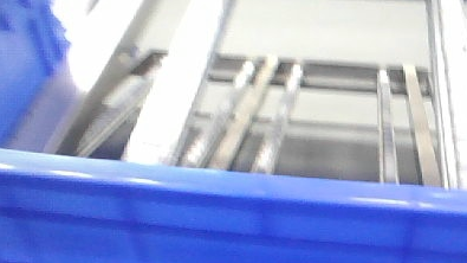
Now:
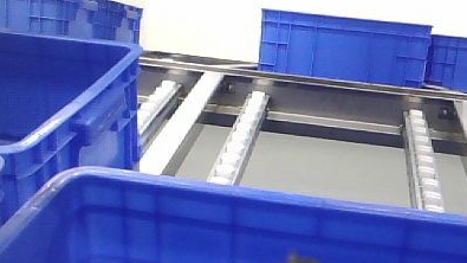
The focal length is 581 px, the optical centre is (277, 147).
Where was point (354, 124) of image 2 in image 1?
out of view
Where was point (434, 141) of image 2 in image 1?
out of view
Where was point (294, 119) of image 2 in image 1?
out of view
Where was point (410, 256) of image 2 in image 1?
[419, 257]
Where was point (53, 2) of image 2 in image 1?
out of view
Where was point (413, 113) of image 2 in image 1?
out of view
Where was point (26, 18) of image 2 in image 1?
out of view
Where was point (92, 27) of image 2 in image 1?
out of view
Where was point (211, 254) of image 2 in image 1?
[112, 256]
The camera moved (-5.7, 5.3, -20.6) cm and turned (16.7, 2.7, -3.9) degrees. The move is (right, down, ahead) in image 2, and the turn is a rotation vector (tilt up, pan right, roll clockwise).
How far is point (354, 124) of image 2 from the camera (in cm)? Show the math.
Match in image 1: out of view, so can't triangulate
Estimated depth: about 112.9 cm
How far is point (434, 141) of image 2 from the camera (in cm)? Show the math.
Match in image 1: out of view, so can't triangulate
Estimated depth: about 109.9 cm
